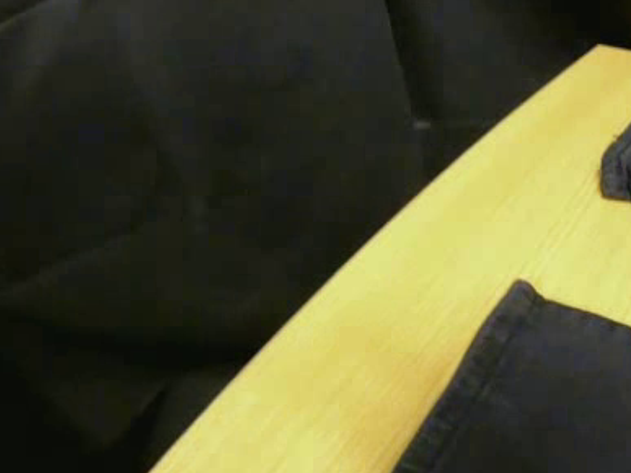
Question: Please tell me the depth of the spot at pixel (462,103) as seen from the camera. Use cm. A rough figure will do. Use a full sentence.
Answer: The distance from the camera to the spot at pixel (462,103) is 64 centimeters.

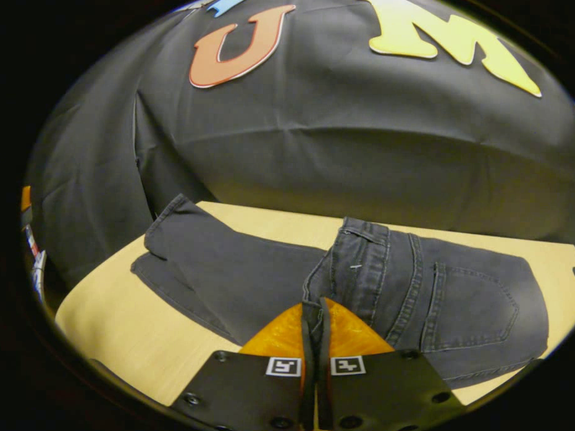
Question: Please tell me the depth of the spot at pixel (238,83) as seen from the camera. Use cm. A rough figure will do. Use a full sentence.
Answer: The distance from the camera to the spot at pixel (238,83) is 33 centimeters.

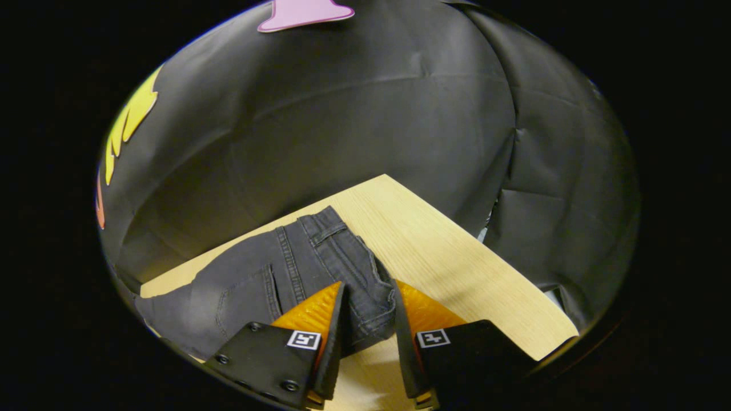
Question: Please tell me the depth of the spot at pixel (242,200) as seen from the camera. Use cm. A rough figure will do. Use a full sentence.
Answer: The distance from the camera to the spot at pixel (242,200) is 24 centimeters.

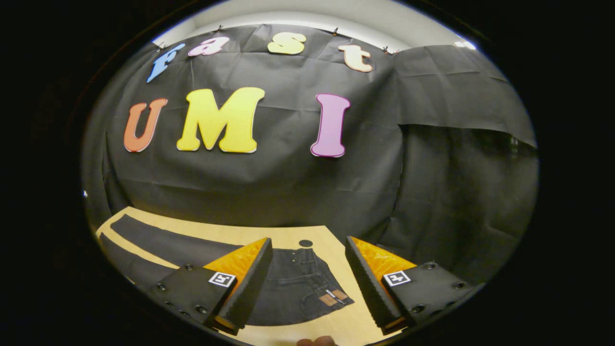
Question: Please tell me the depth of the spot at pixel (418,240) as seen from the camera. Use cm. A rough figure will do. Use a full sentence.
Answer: The distance from the camera to the spot at pixel (418,240) is 67 centimeters.

